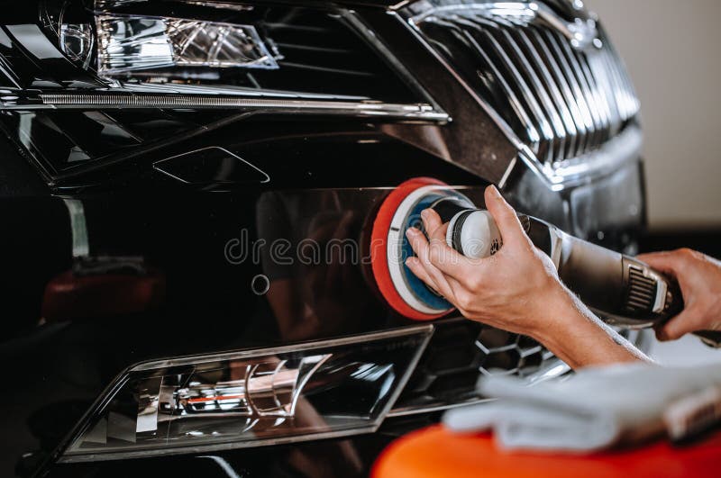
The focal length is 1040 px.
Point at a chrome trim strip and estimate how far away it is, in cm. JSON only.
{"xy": [227, 103], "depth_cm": 106.0}
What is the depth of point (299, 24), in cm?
114.3
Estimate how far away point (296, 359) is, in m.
1.10
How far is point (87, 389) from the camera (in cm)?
102.0
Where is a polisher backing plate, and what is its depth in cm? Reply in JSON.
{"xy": [401, 249], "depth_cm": 111.4}
